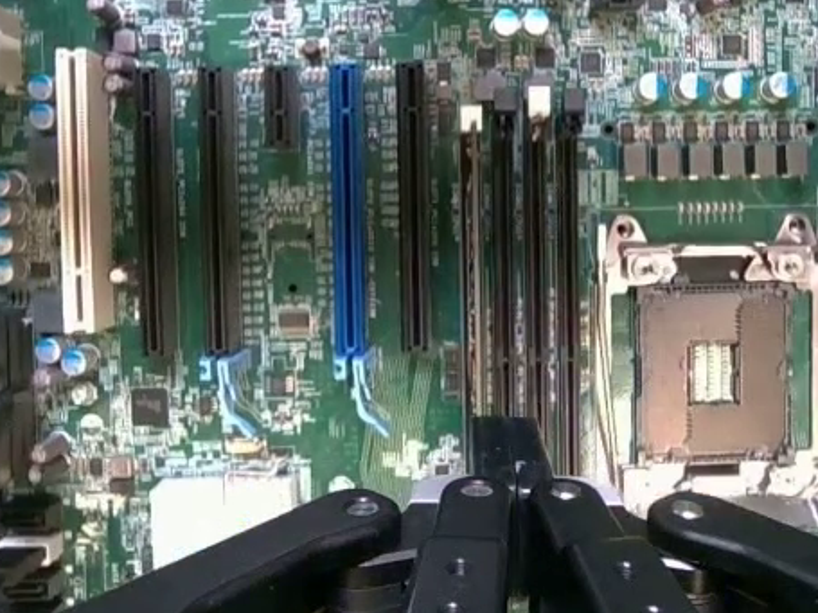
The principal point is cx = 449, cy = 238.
Question: Relative to the camera, what is the 3D location of the square processor socket? Give three values in centimetres along the axes x right, y down, z forward.
Answer: (8.5, 3.5, 22.9)

